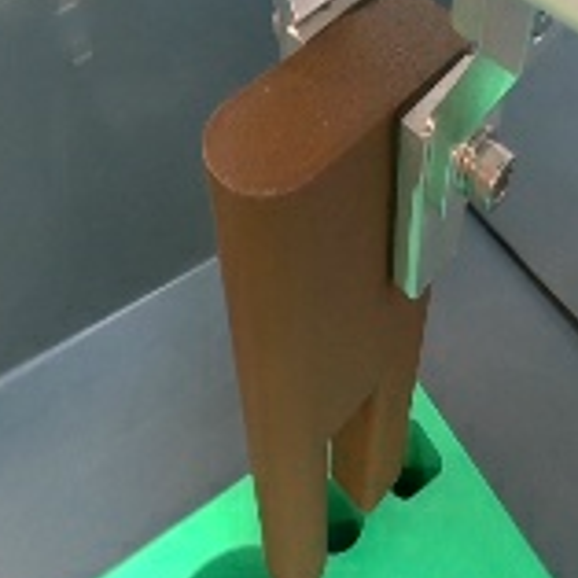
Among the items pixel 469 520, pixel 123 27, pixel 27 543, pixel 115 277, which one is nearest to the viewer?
pixel 469 520

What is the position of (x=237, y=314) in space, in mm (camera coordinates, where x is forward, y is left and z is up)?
(124, 11, -4)

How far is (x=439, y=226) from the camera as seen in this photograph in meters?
0.13

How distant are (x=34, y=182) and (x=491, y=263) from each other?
11.09 inches

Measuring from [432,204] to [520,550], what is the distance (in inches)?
6.20

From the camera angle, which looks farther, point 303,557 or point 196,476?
point 196,476

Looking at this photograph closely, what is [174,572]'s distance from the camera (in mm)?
233

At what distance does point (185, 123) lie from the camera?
35.6 centimetres

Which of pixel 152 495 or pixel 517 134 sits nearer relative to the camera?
pixel 152 495

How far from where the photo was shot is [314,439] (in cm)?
15.0

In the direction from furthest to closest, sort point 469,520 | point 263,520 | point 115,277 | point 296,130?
point 115,277
point 469,520
point 263,520
point 296,130

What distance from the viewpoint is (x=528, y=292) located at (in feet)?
1.20

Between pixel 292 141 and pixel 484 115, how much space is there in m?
0.04

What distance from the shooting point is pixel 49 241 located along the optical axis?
0.34m

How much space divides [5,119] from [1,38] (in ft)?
0.10

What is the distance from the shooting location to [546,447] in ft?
1.01

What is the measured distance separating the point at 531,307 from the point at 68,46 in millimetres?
293

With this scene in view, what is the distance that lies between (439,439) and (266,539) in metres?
0.10

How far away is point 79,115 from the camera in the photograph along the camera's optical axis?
32.7 centimetres

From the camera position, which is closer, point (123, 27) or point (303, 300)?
point (303, 300)

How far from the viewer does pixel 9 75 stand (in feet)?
1.00

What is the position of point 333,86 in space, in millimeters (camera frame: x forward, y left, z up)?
(116, -9, 30)

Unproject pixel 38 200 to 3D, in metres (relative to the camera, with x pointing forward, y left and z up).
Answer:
(0.331, 0.136, 0.036)
